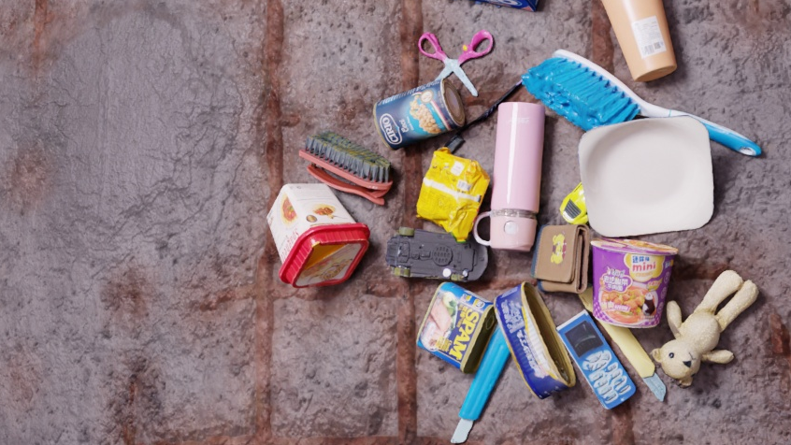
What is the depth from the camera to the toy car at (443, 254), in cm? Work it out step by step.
Edge pixels: (386, 250), (487, 260)
True span across the view ≈ 14.2 cm
Span in the image = √((487 - 386)² + (260 - 250)²) = 101 px
Focal length ≈ 860 px
Distance from the camera = focal length · true span / span in the image = 860 · 14.2 / 101 = 120.9 cm
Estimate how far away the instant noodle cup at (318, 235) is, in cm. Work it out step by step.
Edge pixels: (318, 183), (318, 286)
True span across the view ≈ 14.8 cm
Span in the image = 286 - 183 = 103 px
Distance from the camera = focal length · true span / span in the image = 860 · 14.8 / 103 = 123.6 cm
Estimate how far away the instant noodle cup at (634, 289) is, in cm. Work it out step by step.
Edge pixels: (634, 239), (634, 328)
True span across the view ≈ 11.1 cm
Span in the image = 328 - 239 = 89 px
Distance from the camera = focal length · true span / span in the image = 860 · 11.1 / 89 = 107.3 cm
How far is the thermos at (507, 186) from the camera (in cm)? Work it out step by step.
Edge pixels: (519, 101), (504, 250)
True span across the view ≈ 20.3 cm
Span in the image = √((519 - 504)² + (250 - 101)²) = 150 px
Distance from the camera = focal length · true span / span in the image = 860 · 20.3 / 150 = 116.4 cm
